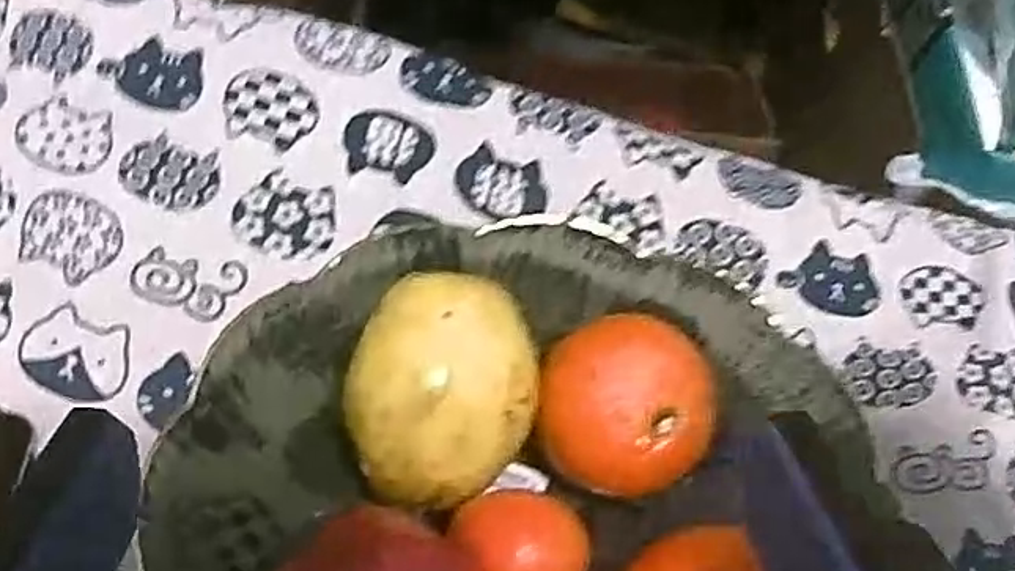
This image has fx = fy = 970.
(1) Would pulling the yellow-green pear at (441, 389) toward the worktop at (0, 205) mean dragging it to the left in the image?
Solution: yes
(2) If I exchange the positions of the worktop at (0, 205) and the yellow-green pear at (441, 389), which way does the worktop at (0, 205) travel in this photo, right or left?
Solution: right
